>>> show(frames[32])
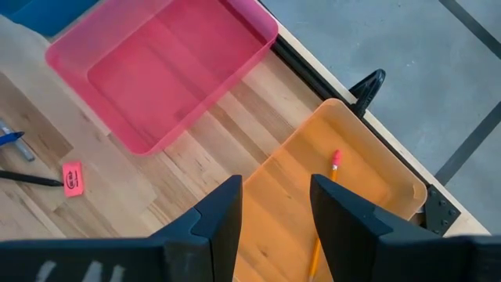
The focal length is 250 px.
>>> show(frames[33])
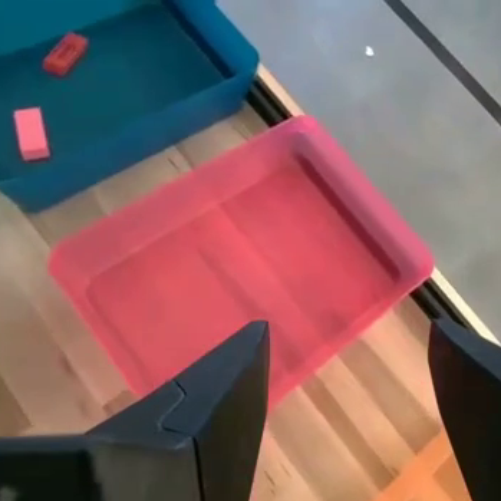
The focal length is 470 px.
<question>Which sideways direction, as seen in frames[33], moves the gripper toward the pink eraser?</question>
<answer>Left.</answer>
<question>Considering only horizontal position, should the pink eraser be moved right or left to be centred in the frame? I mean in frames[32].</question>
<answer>Right.</answer>
